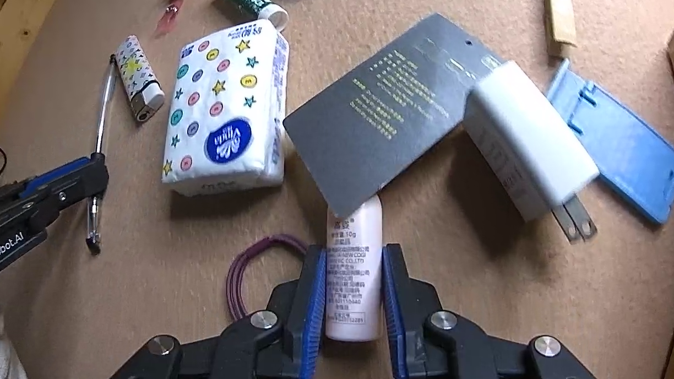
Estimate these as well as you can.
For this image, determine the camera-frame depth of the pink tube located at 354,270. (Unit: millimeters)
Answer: Roughly 107 mm.
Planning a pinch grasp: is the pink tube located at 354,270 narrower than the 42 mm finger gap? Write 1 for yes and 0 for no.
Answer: 1
